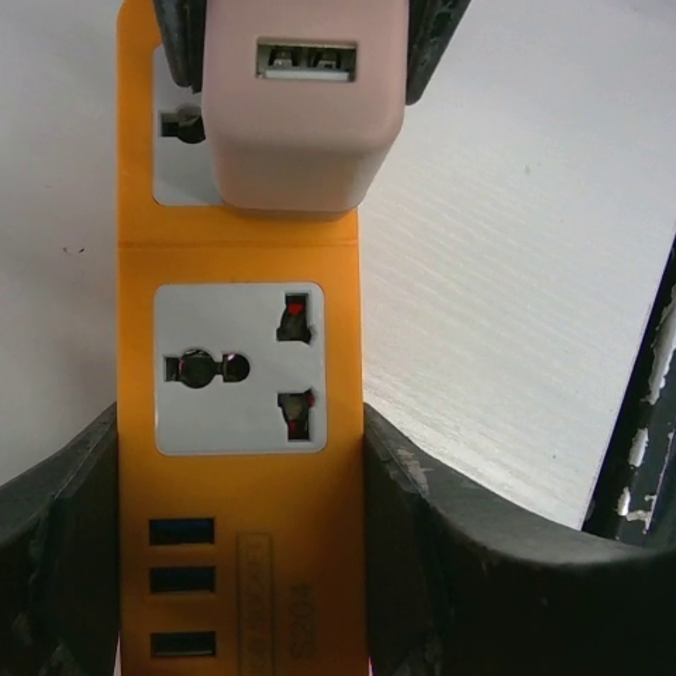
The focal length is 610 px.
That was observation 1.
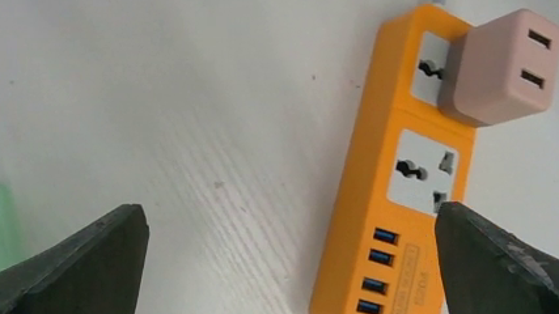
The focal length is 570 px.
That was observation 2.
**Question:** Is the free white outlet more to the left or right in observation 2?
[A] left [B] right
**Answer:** B

